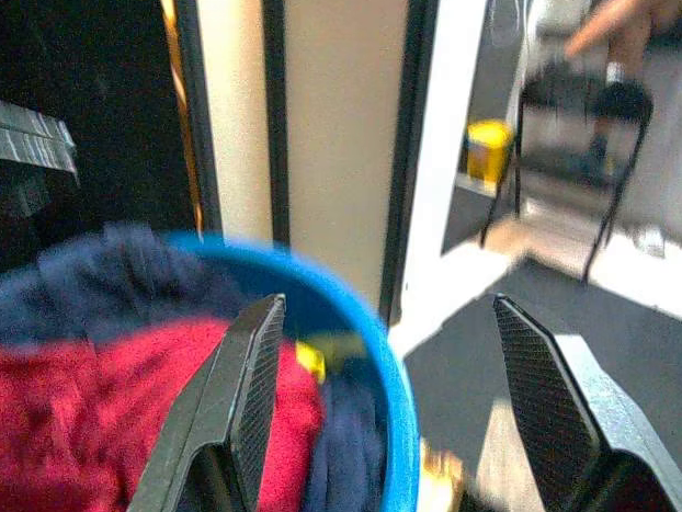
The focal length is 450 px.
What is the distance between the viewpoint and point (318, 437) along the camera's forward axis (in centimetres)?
22.0

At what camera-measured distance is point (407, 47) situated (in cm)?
90.1

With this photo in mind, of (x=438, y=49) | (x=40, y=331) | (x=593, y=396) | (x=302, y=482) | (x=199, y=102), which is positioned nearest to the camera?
(x=593, y=396)

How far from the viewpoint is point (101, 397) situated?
0.22 metres

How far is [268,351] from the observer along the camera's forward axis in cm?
9.3

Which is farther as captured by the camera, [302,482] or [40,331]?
[40,331]

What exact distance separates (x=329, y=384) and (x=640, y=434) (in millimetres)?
220

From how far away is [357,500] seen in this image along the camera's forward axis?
0.642 ft

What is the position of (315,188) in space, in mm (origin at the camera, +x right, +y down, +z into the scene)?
(-53, -143, 925)

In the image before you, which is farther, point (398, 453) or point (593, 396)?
point (398, 453)

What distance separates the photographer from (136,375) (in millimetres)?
228

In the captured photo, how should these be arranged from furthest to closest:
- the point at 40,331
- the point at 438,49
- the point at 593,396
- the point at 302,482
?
1. the point at 438,49
2. the point at 40,331
3. the point at 302,482
4. the point at 593,396

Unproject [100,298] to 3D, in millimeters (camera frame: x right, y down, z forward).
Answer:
(-163, 29, 301)

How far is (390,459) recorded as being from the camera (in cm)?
20.2

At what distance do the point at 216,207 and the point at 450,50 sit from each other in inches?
24.61

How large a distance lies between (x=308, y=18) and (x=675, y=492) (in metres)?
0.89

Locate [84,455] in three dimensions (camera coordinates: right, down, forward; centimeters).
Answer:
(-11.1, 8.7, 19.4)

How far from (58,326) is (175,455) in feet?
0.92

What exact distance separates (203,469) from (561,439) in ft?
0.20

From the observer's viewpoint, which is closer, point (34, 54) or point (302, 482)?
point (302, 482)

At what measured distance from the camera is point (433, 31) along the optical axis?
2.930 ft

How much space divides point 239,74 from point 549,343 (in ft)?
2.68

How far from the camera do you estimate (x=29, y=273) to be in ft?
0.93
